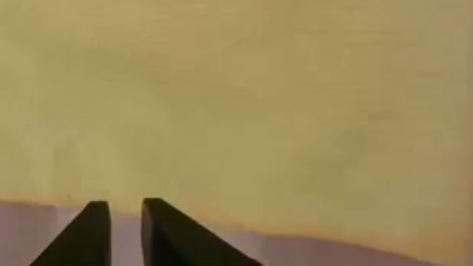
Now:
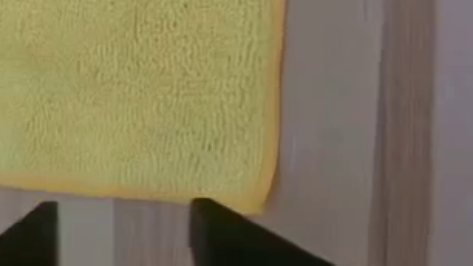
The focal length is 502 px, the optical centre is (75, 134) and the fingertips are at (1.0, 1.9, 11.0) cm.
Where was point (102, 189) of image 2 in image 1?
[248, 221]
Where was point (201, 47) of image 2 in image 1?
[378, 57]
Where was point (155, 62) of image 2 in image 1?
[315, 74]
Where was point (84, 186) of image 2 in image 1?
[225, 216]
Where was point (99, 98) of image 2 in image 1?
[241, 115]
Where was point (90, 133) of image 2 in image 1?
[232, 156]
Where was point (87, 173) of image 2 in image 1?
[229, 202]
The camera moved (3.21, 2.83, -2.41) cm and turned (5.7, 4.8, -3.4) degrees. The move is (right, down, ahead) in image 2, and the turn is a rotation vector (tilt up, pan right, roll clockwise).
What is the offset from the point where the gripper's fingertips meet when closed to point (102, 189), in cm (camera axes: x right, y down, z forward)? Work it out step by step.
In image 1: (248, 221)
Lens distortion: small
Corrected for the turn = (248, 221) rotated by (-5.7, -4.8, 3.4) degrees = (199, 280)
Disparity in x = 199 - 102 = 97 px
Pixels from centre = 199 - 75 = 124 px
Depth = (focal length * move right - pixels from centre * move ahead) / disparity = (502 * 3.21 - 124 * (-2.41)) / 97 = (1611.42 - (-298.84)) / 97 = 1910.26 / 97 = 19.7 cm
Right of the camera = (x - centre x) * depth / focal length = (102 - 75) * 19.7 / 502 = 1.1 cm
Down from the camera = (y - centre y) * depth / focal length = (189 - 134) * 19.7 / 502 = 2.2 cm
From the fingertips = (right, down, depth) - fingertips = (1.1, 2.2, 19.7) - (1.0, 1.9, 11.0) = (0.1, 0.3, 8.7) cm
If I closed now, would that point be between the fingertips? no
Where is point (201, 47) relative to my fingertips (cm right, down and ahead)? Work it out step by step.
In image 1: (378, 57)
Lens distortion: small
Corrected for the turn = (378, 57) rotated by (-5.7, -4.8, 3.4) degrees = (323, 126)
Disparity in x = 323 - 201 = 122 px
Pixels from centre = 323 - 75 = 248 px
Depth = (focal length * move right - pixels from centre * move ahead) / disparity = (502 * 3.21 - 248 * (-2.41)) / 122 = (1611.42 - (-597.68)) / 122 = 2209.1 / 122 = 18.1 cm
Right of the camera = (x - centre x) * depth / focal length = (201 - 75) * 18.1 / 502 = 4.5 cm
Down from the camera = (y - centre y) * depth / focal length = (47 - 134) * 18.1 / 502 = -3.1 cm
From the fingertips = (right, down, depth) - fingertips = (4.5, -3.1, 18.1) - (1.0, 1.9, 11.0) = (3.5, -5.0, 7.1) cm
If I closed now, would that point be between the fingertips? no
